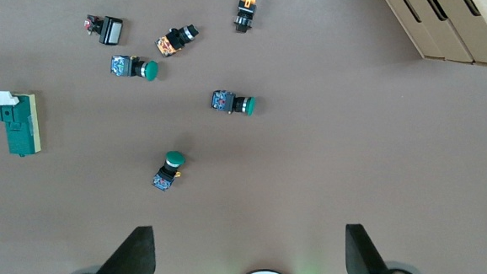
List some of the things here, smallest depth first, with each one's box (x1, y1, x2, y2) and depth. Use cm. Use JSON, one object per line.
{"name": "small toy robot", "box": [84, 14, 123, 46], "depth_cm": 59.0}
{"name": "small toy robot", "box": [155, 24, 199, 57], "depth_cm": 59.7}
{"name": "small toy robot", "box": [110, 56, 158, 81], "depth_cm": 60.5}
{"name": "small toy robot", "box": [211, 90, 255, 116], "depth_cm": 61.6}
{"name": "small toy robot", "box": [153, 151, 185, 191], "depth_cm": 65.4}

